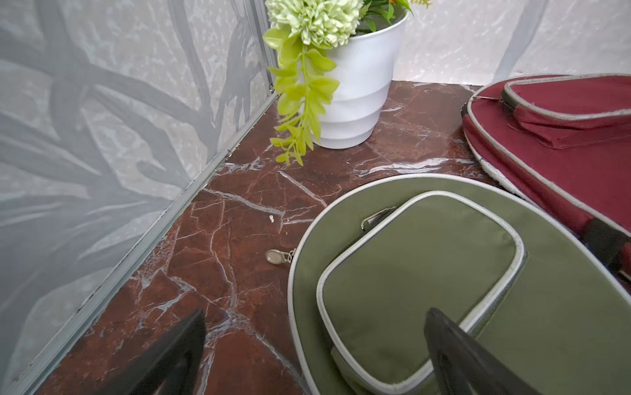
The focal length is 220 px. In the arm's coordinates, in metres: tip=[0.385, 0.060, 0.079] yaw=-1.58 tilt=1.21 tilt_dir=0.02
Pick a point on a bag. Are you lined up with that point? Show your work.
Bag: at (549, 128)
Where the gripper would land if lowered vertically: (321, 347)
Offset right in the image ≈ 0.206 m
Offset up in the image ≈ 0.145 m
Image right, in the arm's axes = (cos(yaw), sin(yaw)) = (cos(-1.58), sin(-1.58)) = (-0.009, -1.000)
Image up, in the arm's axes = (-sin(yaw), cos(yaw)) = (1.000, -0.009)
Move = offset right * image right + offset up * image up = 0.206 * (-0.009, -1.000) + 0.145 * (1.000, -0.009) = (0.143, -0.207) m
Target = tip + move = (0.385, 0.060) + (0.143, -0.207) = (0.528, -0.147) m
Length of the move = sqrt(0.143^2 + (-0.207)^2) = 0.252 m
Lined up (within 0.02 m)? 0.252 >= 0.02, so no
